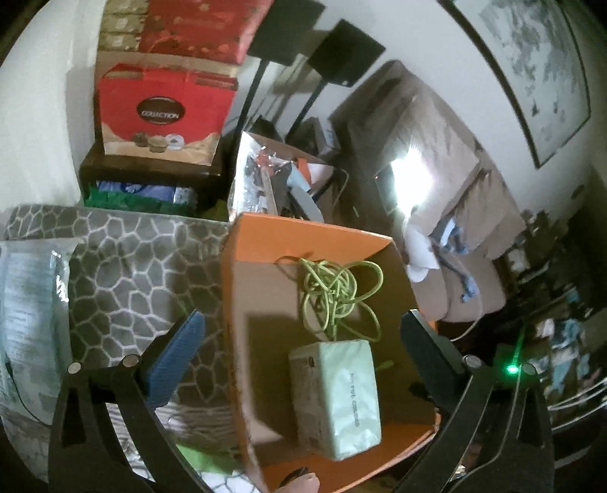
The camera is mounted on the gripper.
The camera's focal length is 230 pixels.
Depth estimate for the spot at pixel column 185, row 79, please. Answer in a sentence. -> The spot at pixel column 185, row 79 appears at a camera distance of 34.8 cm.
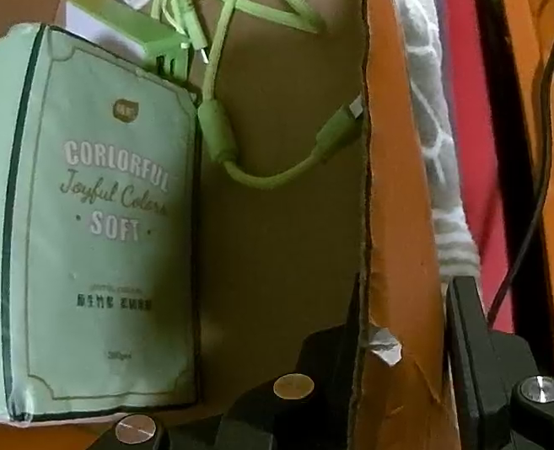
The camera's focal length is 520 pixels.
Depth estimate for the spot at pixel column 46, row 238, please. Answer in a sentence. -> The spot at pixel column 46, row 238 appears at a camera distance of 14.3 cm.
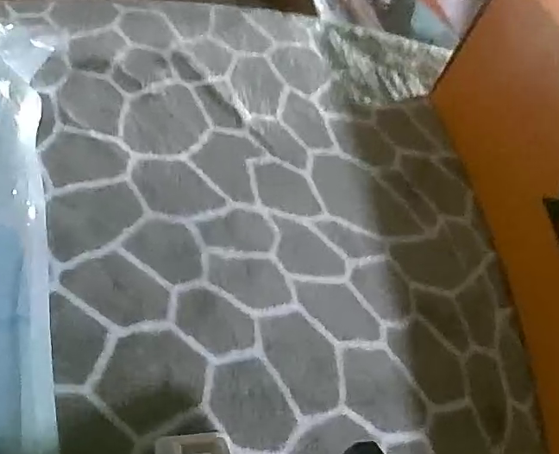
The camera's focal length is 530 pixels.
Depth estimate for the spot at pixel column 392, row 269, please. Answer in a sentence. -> The spot at pixel column 392, row 269 appears at a camera distance of 20.5 cm.
